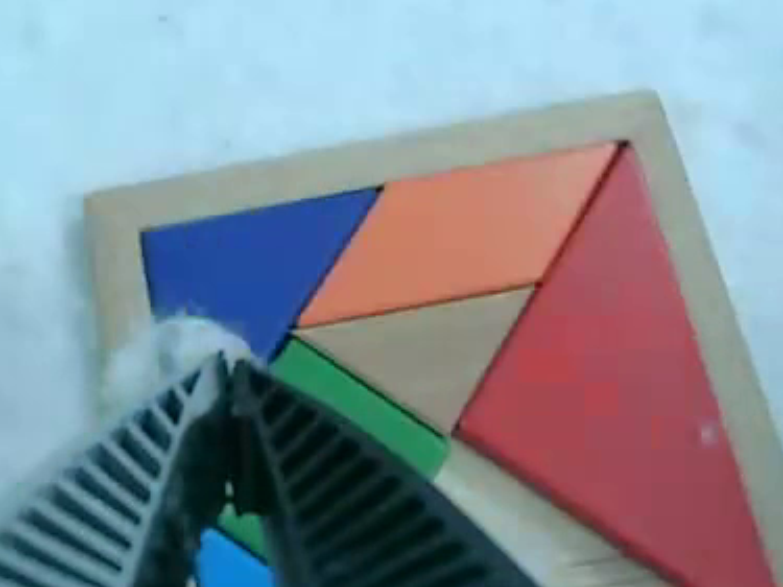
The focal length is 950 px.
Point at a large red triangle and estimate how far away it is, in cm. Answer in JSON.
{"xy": [617, 381], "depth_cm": 16.3}
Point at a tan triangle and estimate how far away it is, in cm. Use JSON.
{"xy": [420, 343], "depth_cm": 16.4}
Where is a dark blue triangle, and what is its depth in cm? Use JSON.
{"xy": [241, 266], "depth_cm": 16.6}
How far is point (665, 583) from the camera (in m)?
0.16
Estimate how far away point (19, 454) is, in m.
0.17
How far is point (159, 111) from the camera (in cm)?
18.0
